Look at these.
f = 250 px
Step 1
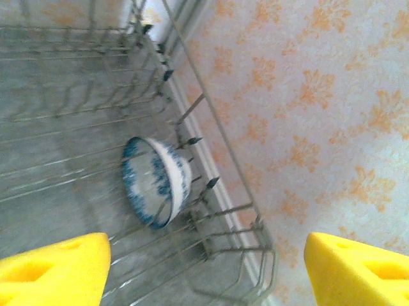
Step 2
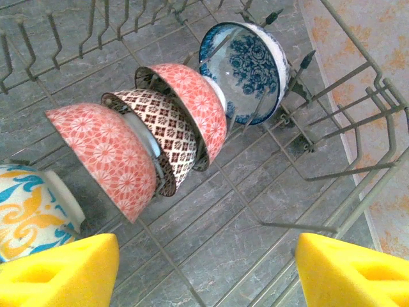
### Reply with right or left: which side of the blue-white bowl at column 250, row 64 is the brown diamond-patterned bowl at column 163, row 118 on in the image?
left

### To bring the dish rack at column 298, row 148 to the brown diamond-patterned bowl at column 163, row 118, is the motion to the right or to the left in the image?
left

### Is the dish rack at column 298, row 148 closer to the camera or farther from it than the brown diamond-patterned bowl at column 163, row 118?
farther

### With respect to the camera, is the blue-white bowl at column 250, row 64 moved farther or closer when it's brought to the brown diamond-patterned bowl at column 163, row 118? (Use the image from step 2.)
closer

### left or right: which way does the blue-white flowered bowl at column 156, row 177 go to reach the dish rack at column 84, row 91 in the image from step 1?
left

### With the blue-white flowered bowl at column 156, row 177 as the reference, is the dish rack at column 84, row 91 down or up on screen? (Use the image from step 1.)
up

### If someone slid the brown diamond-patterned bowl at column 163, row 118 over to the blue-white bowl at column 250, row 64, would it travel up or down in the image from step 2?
up

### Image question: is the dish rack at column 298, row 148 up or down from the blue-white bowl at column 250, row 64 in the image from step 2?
down

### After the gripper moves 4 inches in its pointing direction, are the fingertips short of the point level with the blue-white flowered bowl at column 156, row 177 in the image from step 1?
yes

